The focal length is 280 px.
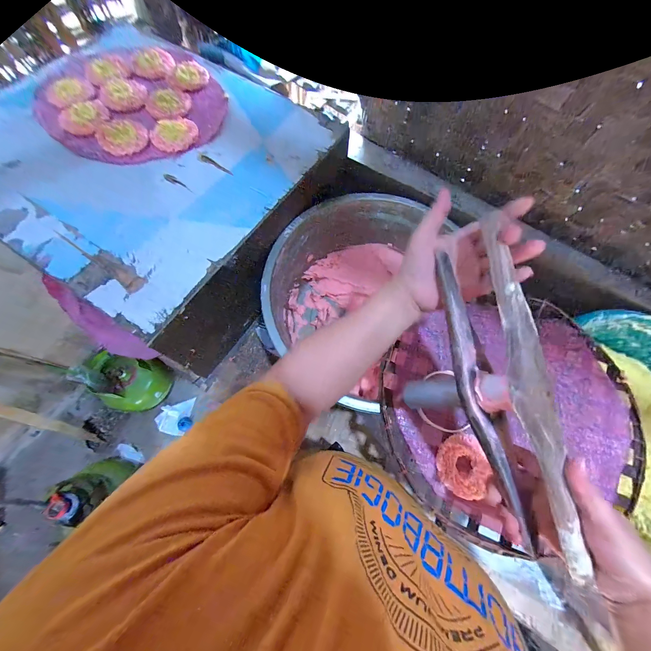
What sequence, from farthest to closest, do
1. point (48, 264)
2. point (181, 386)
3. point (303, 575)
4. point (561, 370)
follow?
point (181, 386)
point (561, 370)
point (48, 264)
point (303, 575)

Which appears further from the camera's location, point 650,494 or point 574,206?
point 574,206

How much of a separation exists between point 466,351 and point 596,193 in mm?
540

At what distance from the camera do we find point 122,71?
534mm

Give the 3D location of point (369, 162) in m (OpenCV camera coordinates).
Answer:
(0.106, -0.391, 0.671)

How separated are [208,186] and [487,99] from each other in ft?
1.816

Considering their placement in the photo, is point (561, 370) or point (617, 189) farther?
point (617, 189)

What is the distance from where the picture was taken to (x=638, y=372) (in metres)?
0.530

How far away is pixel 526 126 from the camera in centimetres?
53.1

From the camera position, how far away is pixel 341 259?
66.1cm

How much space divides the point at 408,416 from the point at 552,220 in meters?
0.568

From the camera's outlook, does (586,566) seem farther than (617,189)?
No

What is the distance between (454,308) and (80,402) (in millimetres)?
1589

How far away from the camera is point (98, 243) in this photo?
0.413 m

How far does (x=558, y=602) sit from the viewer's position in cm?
47.2

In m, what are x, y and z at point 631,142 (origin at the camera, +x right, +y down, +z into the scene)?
(0.502, -0.301, 0.459)

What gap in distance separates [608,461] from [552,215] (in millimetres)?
494

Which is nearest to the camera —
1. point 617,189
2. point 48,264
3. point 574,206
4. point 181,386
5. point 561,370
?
point 48,264

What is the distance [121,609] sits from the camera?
0.123 meters

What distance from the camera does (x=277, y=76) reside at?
788mm

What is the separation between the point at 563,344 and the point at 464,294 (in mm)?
283

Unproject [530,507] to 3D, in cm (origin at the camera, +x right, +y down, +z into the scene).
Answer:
(21.0, 18.6, 28.6)

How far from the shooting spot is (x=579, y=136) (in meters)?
0.495
